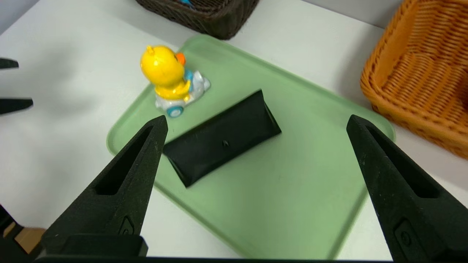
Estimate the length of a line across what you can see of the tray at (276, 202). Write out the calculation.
True size: about 27.4 cm
Edge pixels: (220, 237), (295, 76)
Size in the image = sqrt((295 - 220)^2 + (237 - 76)^2) = 178 px
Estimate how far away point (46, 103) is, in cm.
45.2
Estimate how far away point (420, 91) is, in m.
0.351
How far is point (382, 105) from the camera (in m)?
0.274
